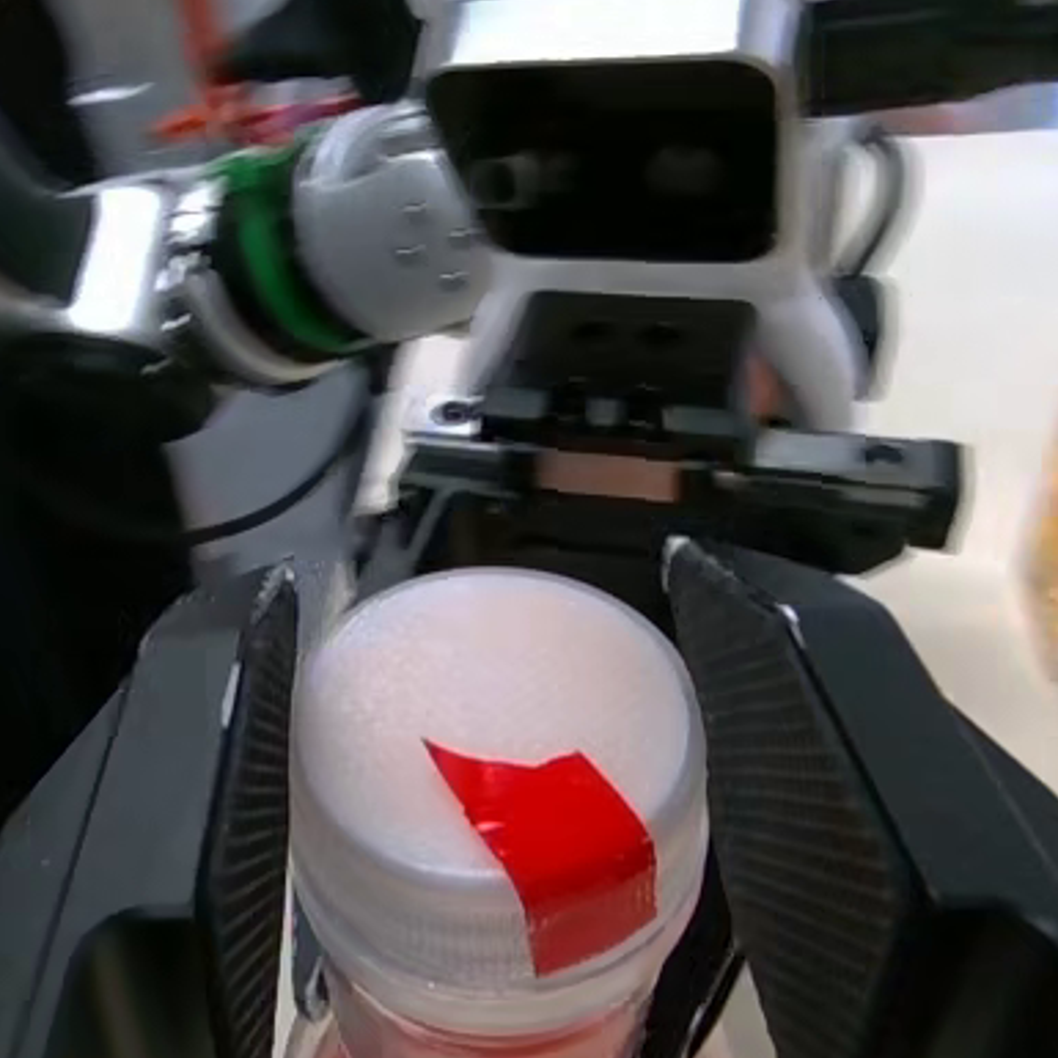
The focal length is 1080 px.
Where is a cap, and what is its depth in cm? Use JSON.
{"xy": [498, 792], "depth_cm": 8.5}
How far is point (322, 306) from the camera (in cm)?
27.3
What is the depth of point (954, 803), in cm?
6.2
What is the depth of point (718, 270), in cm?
14.8
